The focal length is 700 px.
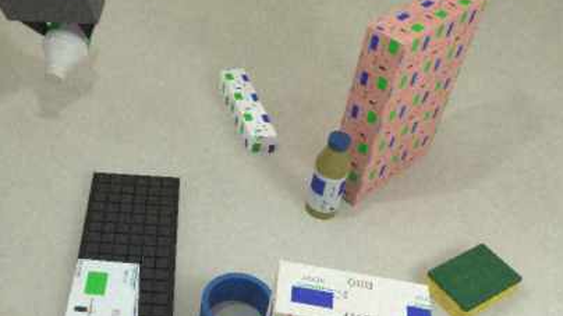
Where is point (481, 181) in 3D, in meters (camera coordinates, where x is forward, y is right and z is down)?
(1.156, 0.312, 0.038)

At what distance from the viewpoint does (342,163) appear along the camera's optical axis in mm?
972

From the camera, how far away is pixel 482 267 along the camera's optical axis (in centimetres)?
97.3

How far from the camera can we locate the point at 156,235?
0.944 m

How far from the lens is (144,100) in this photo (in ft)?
3.875

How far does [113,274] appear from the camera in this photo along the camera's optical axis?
642 mm

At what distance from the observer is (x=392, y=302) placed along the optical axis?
2.278 ft

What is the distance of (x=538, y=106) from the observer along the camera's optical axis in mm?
1338

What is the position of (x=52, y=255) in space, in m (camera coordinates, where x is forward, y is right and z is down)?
(0.906, -0.308, 0.132)

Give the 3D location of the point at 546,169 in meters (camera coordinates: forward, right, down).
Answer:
(1.205, 0.427, 0.019)

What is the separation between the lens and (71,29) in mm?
1027

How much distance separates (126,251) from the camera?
0.911 m
